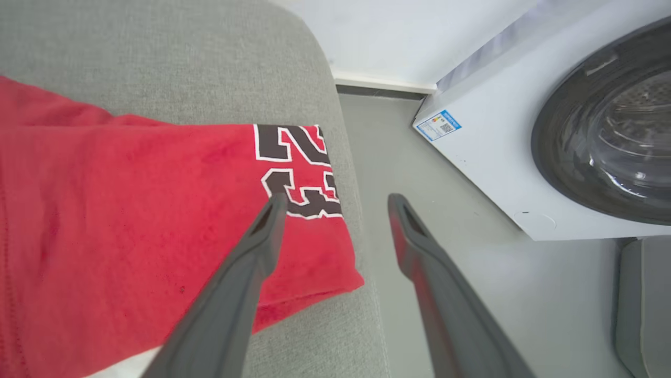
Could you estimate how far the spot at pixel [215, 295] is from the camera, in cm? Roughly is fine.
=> Depth: 6 cm.
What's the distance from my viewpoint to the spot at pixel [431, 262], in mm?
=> The depth is 73 mm.
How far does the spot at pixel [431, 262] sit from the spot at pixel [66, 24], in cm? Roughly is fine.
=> Approximately 28 cm.
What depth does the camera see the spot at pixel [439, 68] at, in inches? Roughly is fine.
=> It's roughly 25 in from the lens.
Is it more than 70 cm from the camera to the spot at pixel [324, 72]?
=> nope
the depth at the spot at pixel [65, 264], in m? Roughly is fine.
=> It's roughly 0.13 m from the lens.
